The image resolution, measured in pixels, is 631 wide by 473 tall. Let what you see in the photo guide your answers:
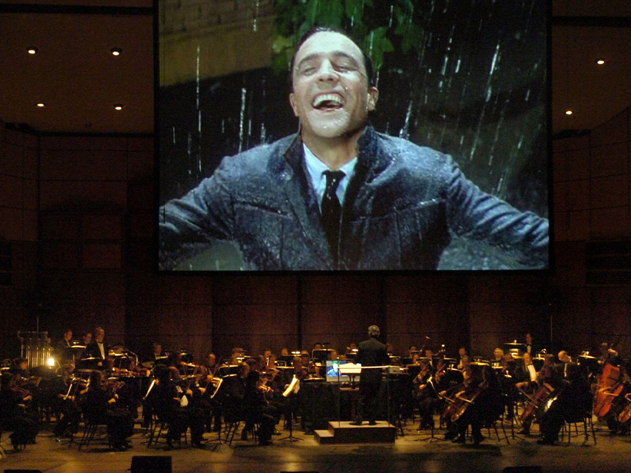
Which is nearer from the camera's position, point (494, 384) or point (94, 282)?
point (494, 384)

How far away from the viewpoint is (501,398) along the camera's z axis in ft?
38.7

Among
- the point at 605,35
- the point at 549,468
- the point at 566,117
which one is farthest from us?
the point at 566,117

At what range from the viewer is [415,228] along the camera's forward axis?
11.6m

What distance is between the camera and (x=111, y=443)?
1173 centimetres

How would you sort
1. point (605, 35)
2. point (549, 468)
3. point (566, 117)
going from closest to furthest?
point (549, 468), point (605, 35), point (566, 117)

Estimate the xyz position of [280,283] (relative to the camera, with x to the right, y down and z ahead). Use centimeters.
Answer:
(-74, 100, 1865)

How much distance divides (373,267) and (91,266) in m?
8.70

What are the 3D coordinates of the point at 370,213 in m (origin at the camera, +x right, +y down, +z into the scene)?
(0.72, -0.31, 11.59)

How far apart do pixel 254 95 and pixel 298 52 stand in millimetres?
820

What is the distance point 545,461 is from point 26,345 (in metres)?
10.7

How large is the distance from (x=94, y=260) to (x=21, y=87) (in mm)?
4209

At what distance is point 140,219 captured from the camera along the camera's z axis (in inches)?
734

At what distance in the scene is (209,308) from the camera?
18550 mm

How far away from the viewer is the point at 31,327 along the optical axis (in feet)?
58.3

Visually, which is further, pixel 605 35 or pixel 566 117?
pixel 566 117

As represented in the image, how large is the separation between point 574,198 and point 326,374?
8418 mm

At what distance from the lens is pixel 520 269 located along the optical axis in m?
11.8

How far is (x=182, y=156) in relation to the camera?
11.6 metres

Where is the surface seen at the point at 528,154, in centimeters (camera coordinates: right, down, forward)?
(288, -111, 1187)

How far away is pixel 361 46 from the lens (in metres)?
11.6

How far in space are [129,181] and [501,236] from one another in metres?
9.54

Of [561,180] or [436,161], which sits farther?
[561,180]
